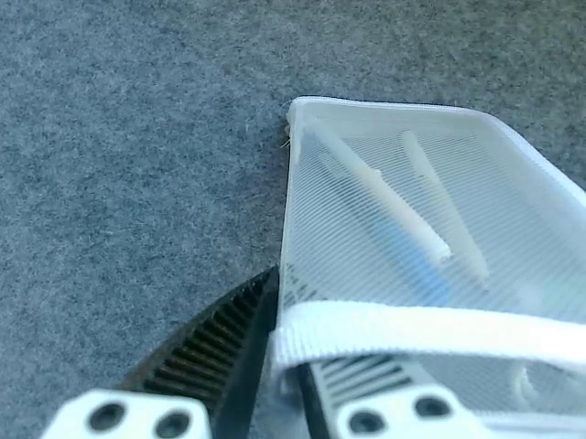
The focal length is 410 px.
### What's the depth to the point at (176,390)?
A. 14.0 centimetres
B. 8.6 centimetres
B

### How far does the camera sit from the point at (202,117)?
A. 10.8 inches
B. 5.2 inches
A

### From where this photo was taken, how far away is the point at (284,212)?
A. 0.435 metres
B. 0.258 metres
B

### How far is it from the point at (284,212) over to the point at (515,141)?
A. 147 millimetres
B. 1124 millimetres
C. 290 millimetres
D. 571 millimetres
A

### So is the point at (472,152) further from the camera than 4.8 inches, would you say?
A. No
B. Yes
B

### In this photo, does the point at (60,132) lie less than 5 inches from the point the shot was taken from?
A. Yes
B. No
B

